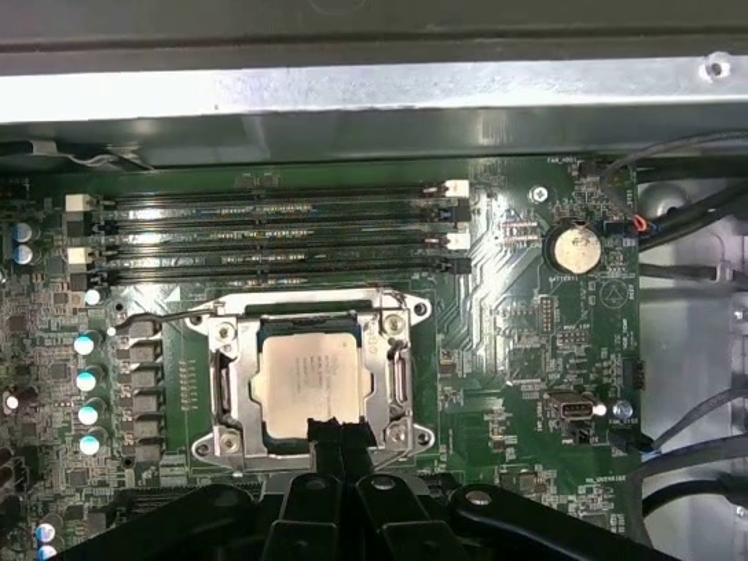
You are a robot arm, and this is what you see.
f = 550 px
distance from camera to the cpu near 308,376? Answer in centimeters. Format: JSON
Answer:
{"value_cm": 22.5}
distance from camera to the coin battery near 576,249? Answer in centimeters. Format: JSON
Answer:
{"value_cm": 22.8}
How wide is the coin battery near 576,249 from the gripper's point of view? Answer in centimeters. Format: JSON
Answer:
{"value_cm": 2.3}
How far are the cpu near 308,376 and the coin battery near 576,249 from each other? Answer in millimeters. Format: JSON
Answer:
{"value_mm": 125}
